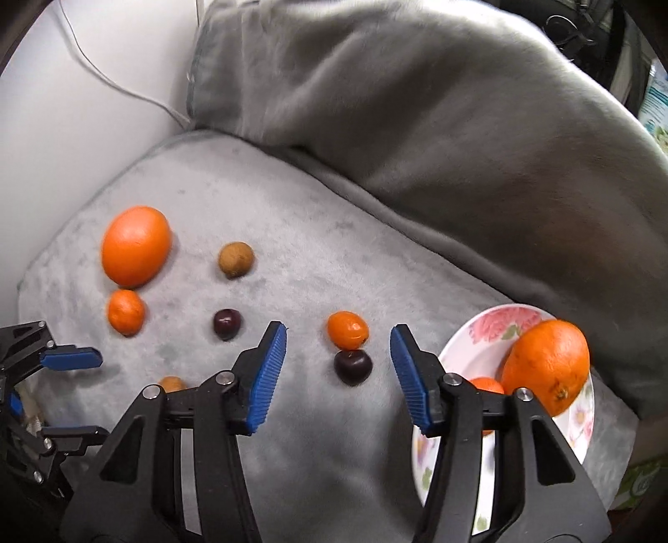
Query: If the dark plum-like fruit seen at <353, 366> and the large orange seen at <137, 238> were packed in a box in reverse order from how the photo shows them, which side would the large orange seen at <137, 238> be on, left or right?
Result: right
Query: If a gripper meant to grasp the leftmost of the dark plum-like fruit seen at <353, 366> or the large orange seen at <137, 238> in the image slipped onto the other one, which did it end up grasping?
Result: the dark plum-like fruit
